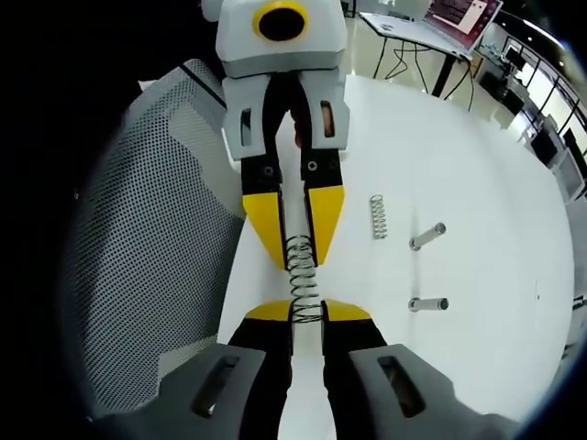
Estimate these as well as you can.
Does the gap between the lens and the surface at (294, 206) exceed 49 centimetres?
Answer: no
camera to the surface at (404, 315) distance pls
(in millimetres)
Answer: 172 millimetres
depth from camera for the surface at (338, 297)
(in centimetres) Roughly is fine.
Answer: 19 centimetres
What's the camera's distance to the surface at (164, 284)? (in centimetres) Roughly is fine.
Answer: 16 centimetres
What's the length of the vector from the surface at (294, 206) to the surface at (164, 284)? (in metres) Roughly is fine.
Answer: 0.18 metres
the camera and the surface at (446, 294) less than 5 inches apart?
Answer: no
